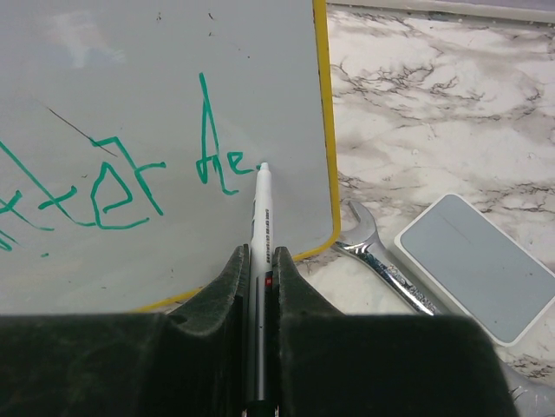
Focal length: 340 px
Q: At what distance from the camera does the spot at <75, 60> appear? Report lengths in cm. Round it. Format: JSON
A: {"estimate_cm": 13}
Q: What distance is the spot at <486, 111> from the camera at? Report lengths in cm. Round it. Format: JSON
A: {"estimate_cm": 32}
Q: Of the spot at <91, 222> and the spot at <312, 293>, which one is farther from the camera? Format: JSON
A: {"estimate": "spot at <91, 222>"}
